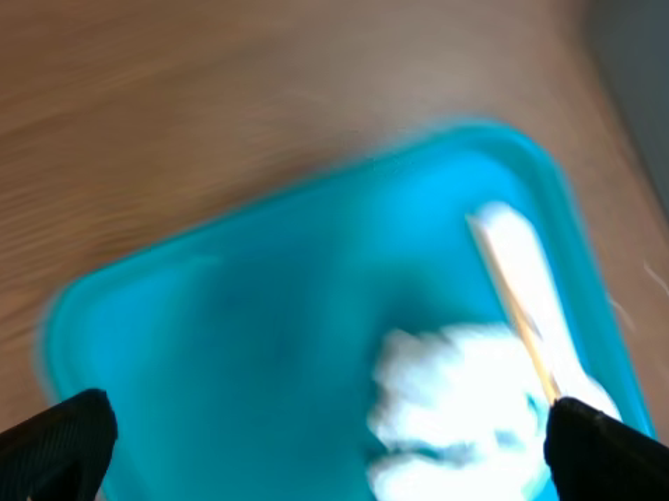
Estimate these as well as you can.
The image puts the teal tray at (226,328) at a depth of 26.5cm.
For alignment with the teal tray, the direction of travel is left.
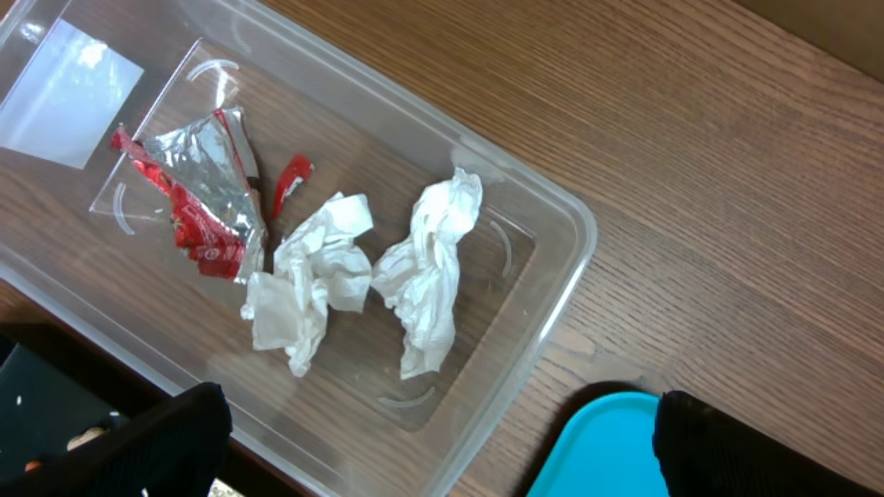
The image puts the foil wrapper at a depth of 30.9cm.
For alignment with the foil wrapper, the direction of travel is left.
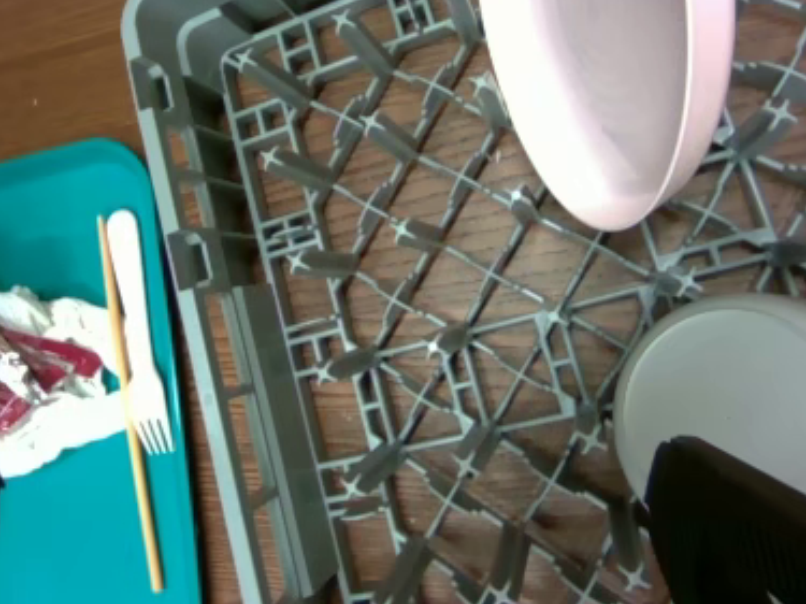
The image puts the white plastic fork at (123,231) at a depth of 45.9cm.
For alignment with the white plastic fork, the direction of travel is left.
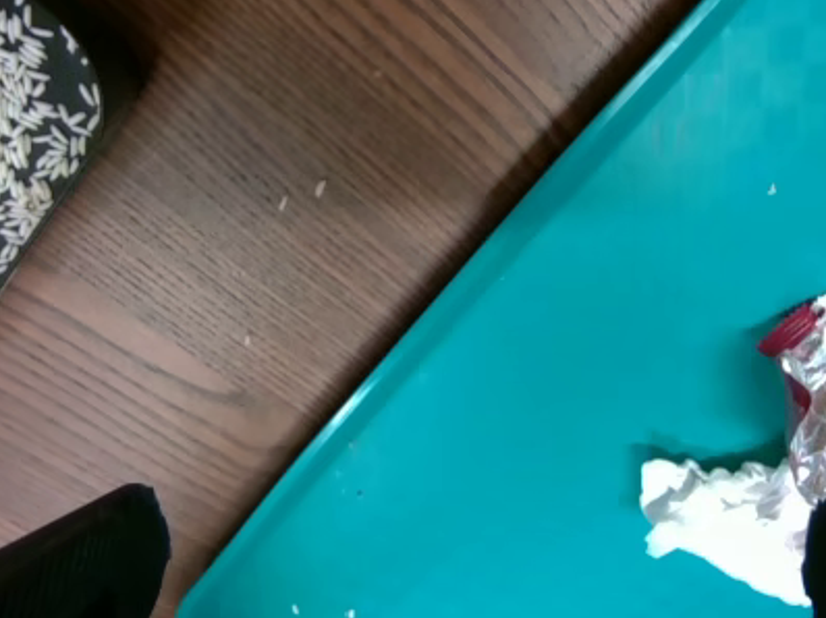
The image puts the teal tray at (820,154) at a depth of 22.9cm.
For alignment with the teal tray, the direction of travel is right.
